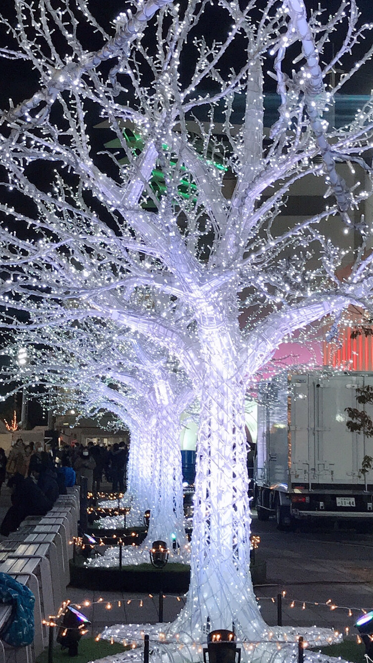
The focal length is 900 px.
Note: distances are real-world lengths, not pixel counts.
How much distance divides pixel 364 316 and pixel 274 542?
1027 cm

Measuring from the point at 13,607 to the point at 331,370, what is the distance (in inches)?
582

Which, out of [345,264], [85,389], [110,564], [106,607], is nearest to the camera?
[106,607]

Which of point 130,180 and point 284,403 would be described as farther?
point 284,403

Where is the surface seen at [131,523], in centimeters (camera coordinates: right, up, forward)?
(-113, -393, 1855)

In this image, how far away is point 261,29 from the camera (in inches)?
308

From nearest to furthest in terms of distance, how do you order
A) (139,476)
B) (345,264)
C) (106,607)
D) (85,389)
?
(106,607) < (139,476) < (85,389) < (345,264)

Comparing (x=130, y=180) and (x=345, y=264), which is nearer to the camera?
(x=130, y=180)

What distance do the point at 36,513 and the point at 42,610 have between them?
5.88m

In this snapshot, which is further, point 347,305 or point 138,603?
point 138,603

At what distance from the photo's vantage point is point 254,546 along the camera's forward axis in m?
12.8

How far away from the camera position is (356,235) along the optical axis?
106ft

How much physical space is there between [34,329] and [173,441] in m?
7.43

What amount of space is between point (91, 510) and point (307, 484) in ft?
16.1

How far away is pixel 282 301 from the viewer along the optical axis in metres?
7.79

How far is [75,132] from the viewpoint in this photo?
25.1ft

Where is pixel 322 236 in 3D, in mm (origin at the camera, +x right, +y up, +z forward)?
(1320, 919, 8667)

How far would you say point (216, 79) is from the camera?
8435mm

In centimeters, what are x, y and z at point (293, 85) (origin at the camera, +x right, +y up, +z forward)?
(79, 181, 653)

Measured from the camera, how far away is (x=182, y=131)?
775 cm

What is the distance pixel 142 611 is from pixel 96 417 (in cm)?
4477

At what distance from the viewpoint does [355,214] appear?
1127 inches

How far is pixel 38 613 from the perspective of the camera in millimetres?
7742
